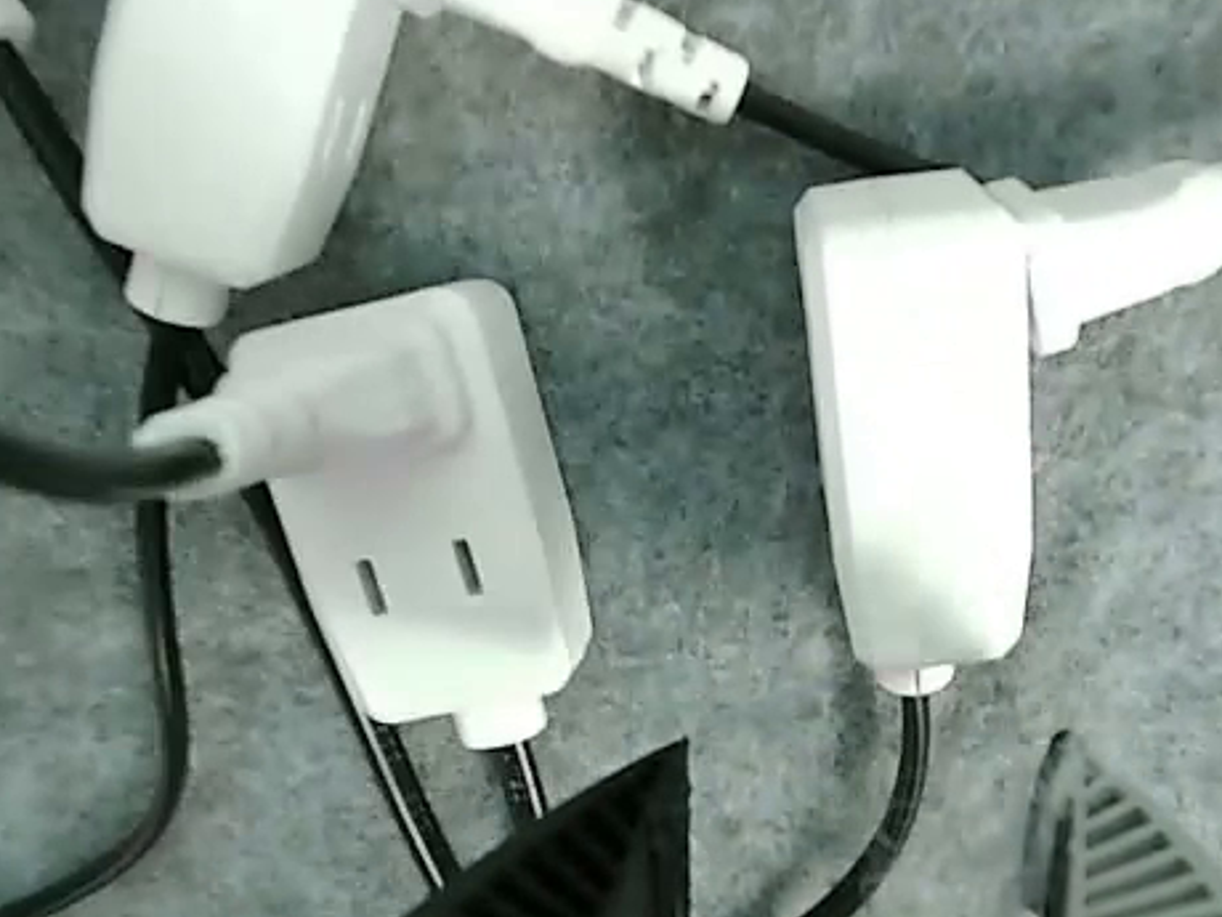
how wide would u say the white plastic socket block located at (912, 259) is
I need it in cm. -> 2.0 centimeters
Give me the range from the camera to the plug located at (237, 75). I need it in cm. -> 11.3 centimeters
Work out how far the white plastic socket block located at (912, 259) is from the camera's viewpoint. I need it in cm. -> 11.1 centimeters
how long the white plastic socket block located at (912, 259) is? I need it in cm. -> 5.0 centimeters
